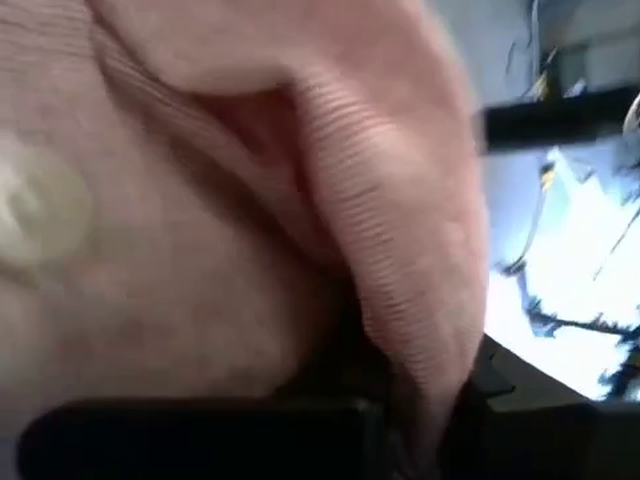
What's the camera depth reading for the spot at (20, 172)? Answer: 4.1 in.
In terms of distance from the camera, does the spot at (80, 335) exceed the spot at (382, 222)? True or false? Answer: True.
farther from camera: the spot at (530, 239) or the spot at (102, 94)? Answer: The spot at (530, 239).
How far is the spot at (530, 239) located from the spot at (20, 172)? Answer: 115.1 in.
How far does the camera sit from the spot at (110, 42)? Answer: 4.2 in.
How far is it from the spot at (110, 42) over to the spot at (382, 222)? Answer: 3.1 in.
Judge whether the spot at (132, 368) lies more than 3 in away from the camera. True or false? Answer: True.
